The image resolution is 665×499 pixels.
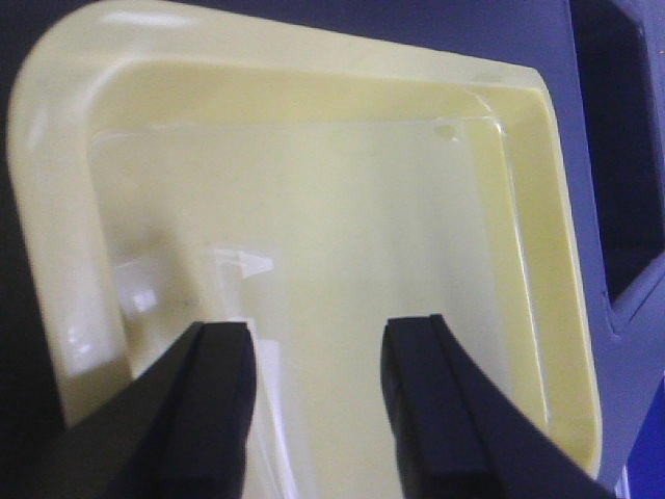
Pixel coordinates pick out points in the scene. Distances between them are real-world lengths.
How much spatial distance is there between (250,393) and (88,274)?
0.05 m

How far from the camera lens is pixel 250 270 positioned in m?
0.19

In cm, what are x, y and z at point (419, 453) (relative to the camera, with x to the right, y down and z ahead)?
(1.4, 3.3, 7.5)

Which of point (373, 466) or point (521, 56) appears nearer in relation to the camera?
point (373, 466)

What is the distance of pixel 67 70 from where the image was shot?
0.384ft

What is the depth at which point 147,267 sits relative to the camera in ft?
0.53

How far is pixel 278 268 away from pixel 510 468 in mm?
140

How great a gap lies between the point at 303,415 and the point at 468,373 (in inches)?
5.01

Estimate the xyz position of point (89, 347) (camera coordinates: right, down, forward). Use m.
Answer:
(-0.051, 0.027, 0.115)

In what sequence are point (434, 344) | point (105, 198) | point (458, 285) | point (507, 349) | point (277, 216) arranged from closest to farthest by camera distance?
1. point (434, 344)
2. point (105, 198)
3. point (277, 216)
4. point (458, 285)
5. point (507, 349)

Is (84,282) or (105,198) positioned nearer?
(84,282)

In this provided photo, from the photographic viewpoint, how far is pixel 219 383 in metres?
0.09

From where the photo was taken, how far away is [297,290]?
0.21 m

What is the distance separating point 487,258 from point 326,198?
0.16 m

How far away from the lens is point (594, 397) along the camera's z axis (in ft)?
1.16

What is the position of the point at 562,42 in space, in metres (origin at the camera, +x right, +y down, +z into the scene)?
(0.247, -0.189, 0.529)

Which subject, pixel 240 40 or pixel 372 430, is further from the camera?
pixel 372 430

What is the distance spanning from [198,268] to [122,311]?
3.0cm

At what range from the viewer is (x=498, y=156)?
0.35 meters

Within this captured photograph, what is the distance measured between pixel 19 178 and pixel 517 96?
0.941 feet

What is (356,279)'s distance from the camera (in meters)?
0.24

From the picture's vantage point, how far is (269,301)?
19.5 cm

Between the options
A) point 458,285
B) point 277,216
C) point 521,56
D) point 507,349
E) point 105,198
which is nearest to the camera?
point 105,198
